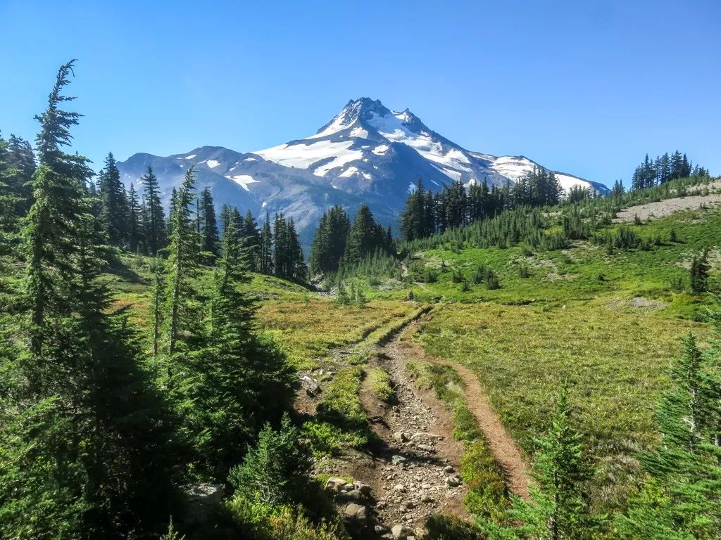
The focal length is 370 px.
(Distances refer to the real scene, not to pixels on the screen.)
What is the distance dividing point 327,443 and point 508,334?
25.1m

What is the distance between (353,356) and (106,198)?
6724cm

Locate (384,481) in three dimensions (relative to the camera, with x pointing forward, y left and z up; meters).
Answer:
(13.48, -0.89, -7.81)

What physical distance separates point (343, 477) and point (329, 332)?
24263 millimetres

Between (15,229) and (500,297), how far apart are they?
56421mm

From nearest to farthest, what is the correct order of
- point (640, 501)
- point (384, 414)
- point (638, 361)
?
point (640, 501)
point (384, 414)
point (638, 361)

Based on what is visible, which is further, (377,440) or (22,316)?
(377,440)

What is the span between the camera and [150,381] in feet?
34.2

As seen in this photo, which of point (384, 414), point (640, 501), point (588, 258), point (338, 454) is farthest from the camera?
point (588, 258)

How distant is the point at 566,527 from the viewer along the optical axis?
644cm

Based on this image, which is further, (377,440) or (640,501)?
(377,440)

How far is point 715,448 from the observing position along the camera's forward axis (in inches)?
217

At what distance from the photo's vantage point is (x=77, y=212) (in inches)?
450

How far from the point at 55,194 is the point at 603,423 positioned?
2261cm

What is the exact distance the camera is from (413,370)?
84.1 feet

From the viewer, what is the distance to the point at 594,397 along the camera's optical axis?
1962 centimetres

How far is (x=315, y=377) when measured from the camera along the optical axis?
24031mm

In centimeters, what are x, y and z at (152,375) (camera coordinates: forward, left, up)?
(1048, 596, -303)

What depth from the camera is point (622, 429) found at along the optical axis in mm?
15969

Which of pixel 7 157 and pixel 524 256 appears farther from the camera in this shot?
pixel 524 256

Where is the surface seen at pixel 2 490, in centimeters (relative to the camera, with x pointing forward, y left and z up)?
(633, 619, -381)

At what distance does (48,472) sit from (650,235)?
92988mm

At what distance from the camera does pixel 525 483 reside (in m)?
12.8
